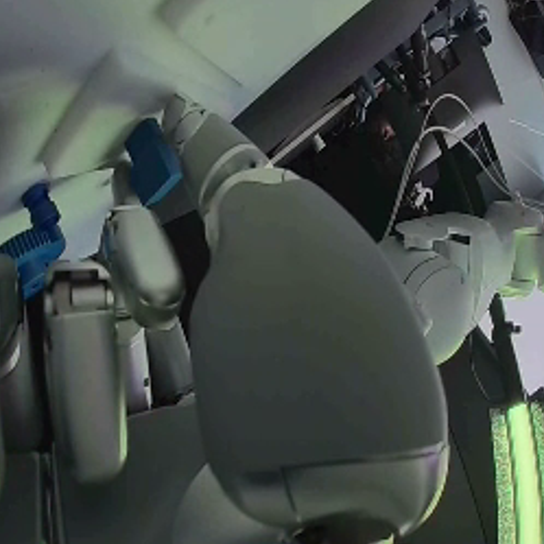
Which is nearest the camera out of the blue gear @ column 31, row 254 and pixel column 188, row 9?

Pixel column 188, row 9.

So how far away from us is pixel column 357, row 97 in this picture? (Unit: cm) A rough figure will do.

132 cm.

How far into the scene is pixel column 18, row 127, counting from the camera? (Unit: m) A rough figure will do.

0.06 m.

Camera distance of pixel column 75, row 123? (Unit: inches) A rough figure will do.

3 in.

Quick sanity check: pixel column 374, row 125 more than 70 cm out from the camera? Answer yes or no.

Yes.

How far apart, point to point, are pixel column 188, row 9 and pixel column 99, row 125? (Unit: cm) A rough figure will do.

5 cm.

